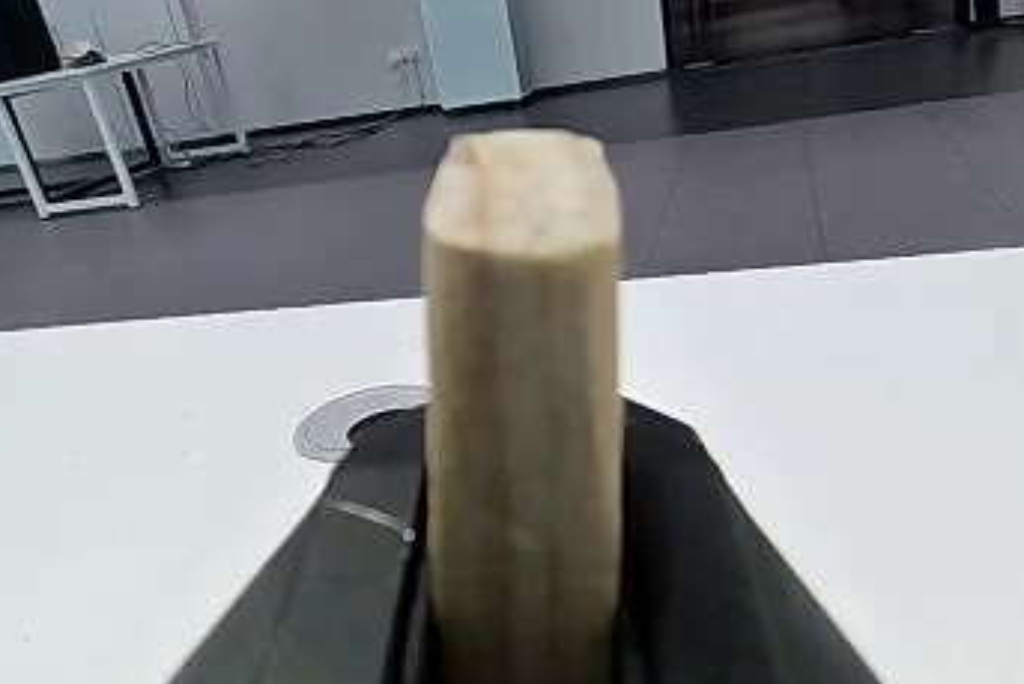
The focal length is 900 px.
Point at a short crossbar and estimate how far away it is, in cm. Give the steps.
Location: (520, 455)
Edge pixels: (428, 576), (619, 576)
Span in the image = 619 - 428 = 191 px
Actual span ≈ 1.2 cm
Distance = focal length · actual span / span in the image = 900 · 1.2 / 191 = 5.7 cm
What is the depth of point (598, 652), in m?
0.06
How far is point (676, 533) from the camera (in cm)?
6.2
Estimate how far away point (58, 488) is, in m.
0.34
